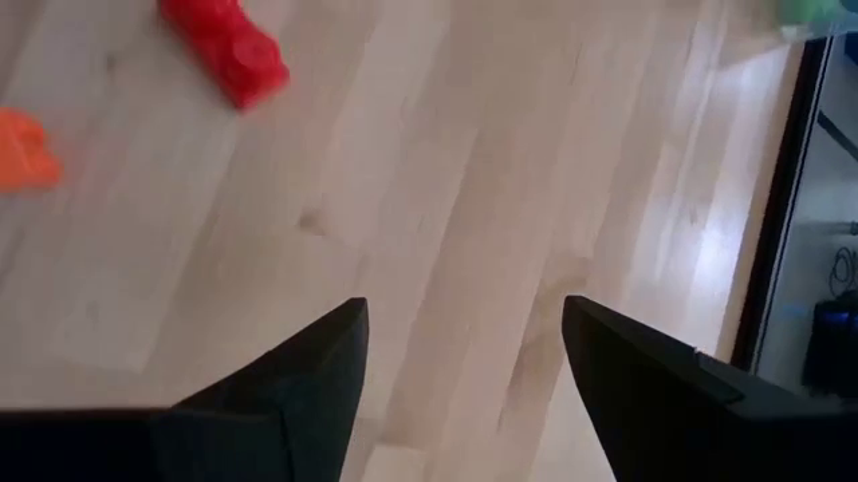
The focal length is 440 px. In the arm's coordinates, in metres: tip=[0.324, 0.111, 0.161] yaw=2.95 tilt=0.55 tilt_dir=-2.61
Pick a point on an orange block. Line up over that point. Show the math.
Orange block: at (31, 169)
Going straight down, the gripper lands at: (323, 269)
Gap right in the image ~ -0.129 m
Gap up in the image ~ 0.047 m
Image right, in the arm's axes = (cos(yaw), sin(yaw)) = (cos(2.95), sin(2.95)) = (-0.982, 0.190)
Image up, in the arm's axes = (-sin(yaw), cos(yaw)) = (-0.190, -0.982)
Move = gap right * image right + gap up * image up = -0.129 * (-0.982, 0.190) + 0.047 * (-0.190, -0.982) = (0.118, -0.071) m
Target = tip + move = (0.324, 0.111) + (0.118, -0.071) = (0.442, 0.040) m
Length of the move = sqrt(0.118**2 + (-0.071)**2) = 0.138 m
Lined up to begin with (within 0.02 m)? 0.138 >= 0.02, so no
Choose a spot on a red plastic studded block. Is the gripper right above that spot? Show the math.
Red plastic studded block: at (236, 51)
Going straight down, the gripper lands at: (323, 269)
Gap right in the image ~ -0.050 m
Gap up in the image ~ 0.111 m
Image right, in the arm's axes = (cos(yaw), sin(yaw)) = (cos(2.95), sin(2.95)) = (-0.982, 0.190)
Image up, in the arm's axes = (-sin(yaw), cos(yaw)) = (-0.190, -0.982)
Move = gap right * image right + gap up * image up = -0.050 * (-0.982, 0.190) + 0.111 * (-0.190, -0.982) = (0.028, -0.119) m
Target = tip + move = (0.324, 0.111) + (0.028, -0.119) = (0.352, -0.008) m
Length of the move = sqrt(0.028**2 + (-0.119)**2) = 0.122 m
Lined up (within 0.02 m)? 0.122 >= 0.02, so no
